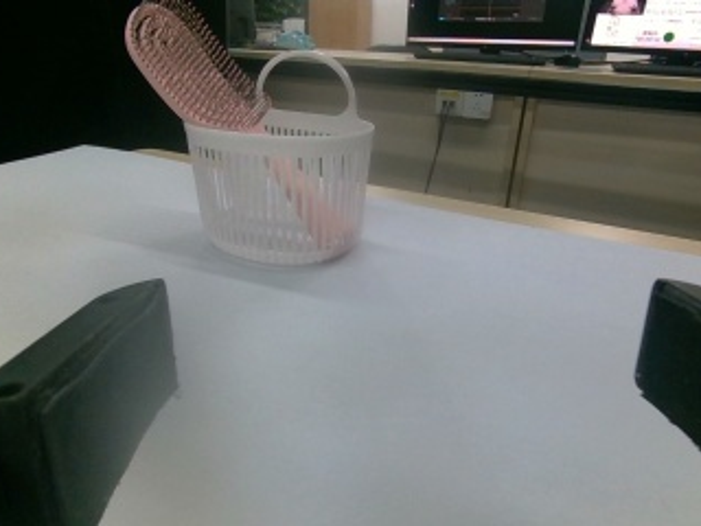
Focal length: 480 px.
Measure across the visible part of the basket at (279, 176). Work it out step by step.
Physical span ≈ 12.6 cm
Opposite edges: (196, 176), (370, 144)
Span in pixels = sqrt((370 - 196)^2 + (176 - 144)^2) = 177 px
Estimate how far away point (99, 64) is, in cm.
114.0
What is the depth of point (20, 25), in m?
0.97
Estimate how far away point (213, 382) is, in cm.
23.3
